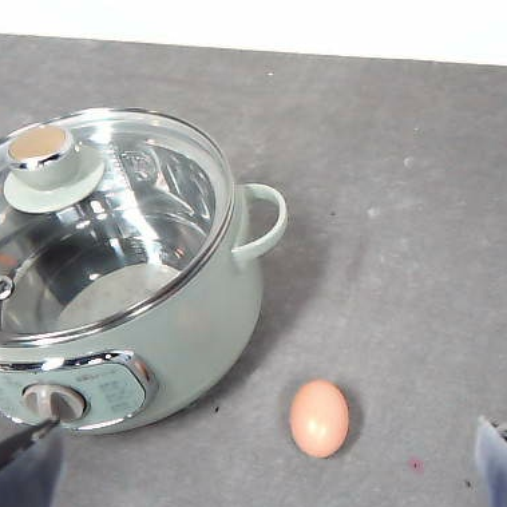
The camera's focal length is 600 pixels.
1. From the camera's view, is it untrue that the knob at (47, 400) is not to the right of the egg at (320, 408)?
no
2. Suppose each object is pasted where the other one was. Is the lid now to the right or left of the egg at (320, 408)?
right
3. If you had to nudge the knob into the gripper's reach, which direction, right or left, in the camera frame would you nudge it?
right
